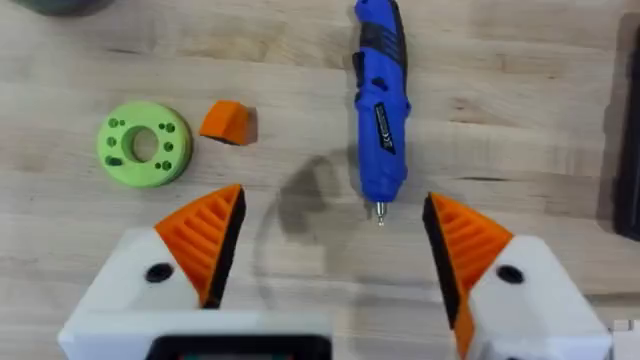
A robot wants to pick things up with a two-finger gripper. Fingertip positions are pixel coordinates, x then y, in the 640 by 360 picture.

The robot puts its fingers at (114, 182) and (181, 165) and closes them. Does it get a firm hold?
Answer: No

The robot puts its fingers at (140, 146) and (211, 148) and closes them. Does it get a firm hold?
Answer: No

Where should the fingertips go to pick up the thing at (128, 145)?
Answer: [[148, 143], [157, 95]]

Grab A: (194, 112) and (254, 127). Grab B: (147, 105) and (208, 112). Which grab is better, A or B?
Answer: A

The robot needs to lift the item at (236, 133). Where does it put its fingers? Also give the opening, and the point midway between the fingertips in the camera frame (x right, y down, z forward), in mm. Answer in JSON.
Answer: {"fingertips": [[199, 117], [248, 122]], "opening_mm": 44, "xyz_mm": [-91, -50, 331]}

